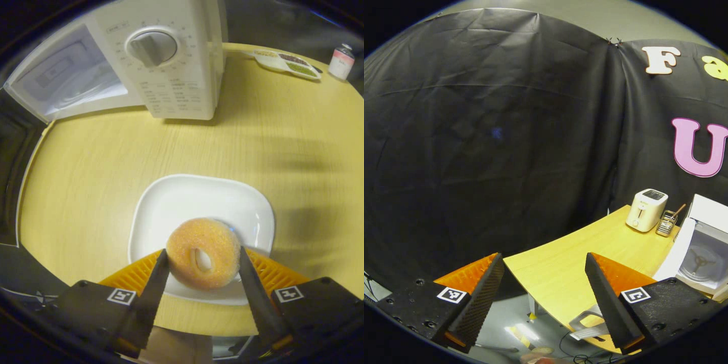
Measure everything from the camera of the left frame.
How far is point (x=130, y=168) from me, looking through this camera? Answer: Approximately 20.2 cm.
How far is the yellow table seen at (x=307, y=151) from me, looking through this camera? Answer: Approximately 15.4 cm.
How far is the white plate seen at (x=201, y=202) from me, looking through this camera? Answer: Approximately 16.3 cm.
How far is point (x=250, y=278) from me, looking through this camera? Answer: Approximately 8.7 cm.
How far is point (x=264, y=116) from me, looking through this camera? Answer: Approximately 18.3 cm.
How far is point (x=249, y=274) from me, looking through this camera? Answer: Approximately 9.2 cm.
